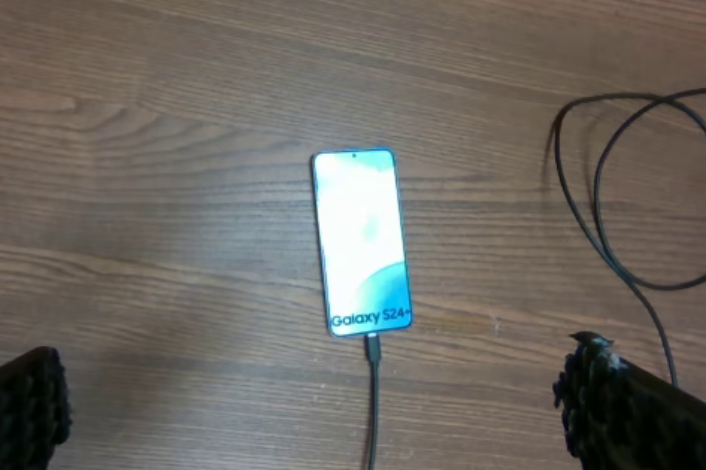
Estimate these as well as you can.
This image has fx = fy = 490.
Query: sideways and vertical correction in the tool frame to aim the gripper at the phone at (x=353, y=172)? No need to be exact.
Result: To center the phone at (x=353, y=172) on the tool axis, the gripper moves 5 cm to the right and 9 cm down.
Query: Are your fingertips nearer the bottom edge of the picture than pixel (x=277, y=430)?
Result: No.
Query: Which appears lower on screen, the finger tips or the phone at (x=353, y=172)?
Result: In the frame, the finger tips appear lower than the phone at (x=353, y=172).
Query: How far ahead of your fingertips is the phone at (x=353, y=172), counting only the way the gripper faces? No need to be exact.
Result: Measured along the approach axis, the fingertips are short of the phone at (x=353, y=172) by 32 cm.
